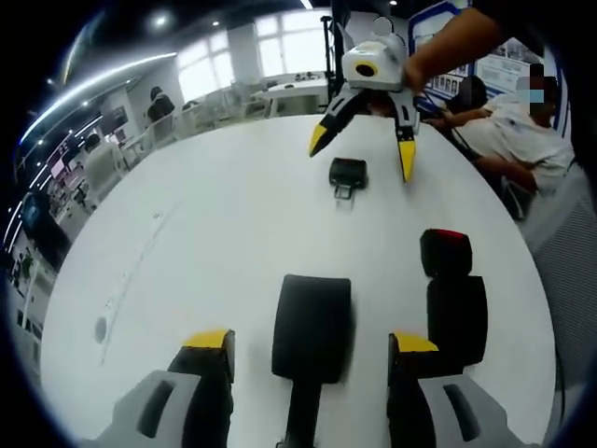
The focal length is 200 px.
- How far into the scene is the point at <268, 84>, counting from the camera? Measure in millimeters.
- The point at <268, 84> sits 2422 millimeters from the camera.
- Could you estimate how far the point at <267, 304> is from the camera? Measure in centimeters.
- The camera is separated from the point at <267, 304> by 16.1 centimeters.
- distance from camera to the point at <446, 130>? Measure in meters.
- The point at <446, 130> is at a depth of 0.661 meters.
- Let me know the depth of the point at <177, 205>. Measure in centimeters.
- The distance between the lens and the point at <177, 205> is 28.4 centimeters.
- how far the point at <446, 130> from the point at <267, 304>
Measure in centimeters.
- The Euclidean distance from the point at <446, 130> to the point at <267, 304> measures 103.4 centimeters.
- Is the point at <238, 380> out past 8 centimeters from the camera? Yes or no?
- Yes
